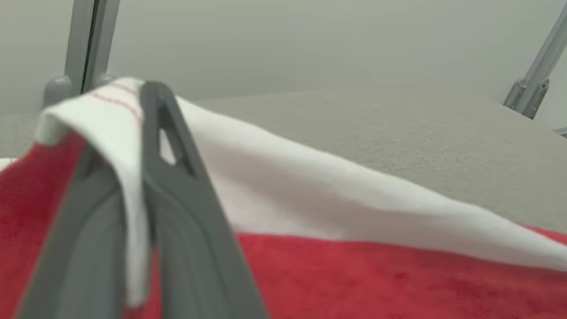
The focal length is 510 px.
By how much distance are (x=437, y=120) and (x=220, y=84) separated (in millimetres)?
371

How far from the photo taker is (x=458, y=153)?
51.2cm

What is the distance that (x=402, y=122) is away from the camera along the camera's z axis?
532 millimetres

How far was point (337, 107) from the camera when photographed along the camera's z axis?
20.65 inches

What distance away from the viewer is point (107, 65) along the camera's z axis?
68.7 centimetres

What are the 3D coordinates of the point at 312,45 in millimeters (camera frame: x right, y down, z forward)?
(51, -192, 891)

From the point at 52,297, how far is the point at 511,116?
2.109ft

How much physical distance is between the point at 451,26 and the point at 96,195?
3.544ft

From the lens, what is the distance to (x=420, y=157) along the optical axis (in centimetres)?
48.4

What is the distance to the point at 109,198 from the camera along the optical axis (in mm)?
72

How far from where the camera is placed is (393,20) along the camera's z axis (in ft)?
3.164

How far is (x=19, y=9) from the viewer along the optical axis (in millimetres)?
558

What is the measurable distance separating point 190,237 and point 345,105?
1.558ft

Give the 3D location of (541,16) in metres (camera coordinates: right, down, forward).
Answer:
(0.543, -0.312, 1.214)

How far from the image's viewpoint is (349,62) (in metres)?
0.970

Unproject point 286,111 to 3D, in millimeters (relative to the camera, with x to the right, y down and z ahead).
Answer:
(3, -44, 483)
